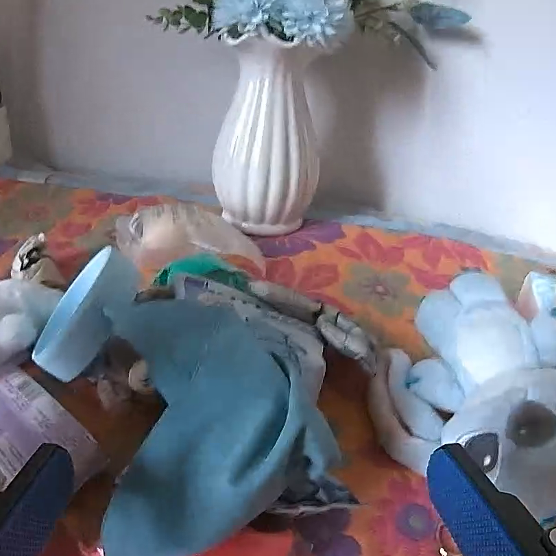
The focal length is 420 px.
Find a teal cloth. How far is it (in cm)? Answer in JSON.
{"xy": [236, 426], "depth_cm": 11.8}
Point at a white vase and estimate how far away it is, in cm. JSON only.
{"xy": [267, 156], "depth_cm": 30.9}
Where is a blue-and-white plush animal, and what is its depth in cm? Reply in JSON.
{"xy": [526, 391], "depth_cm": 14.2}
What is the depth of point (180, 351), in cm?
13.6
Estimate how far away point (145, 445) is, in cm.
11.5
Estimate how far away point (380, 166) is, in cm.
41.5
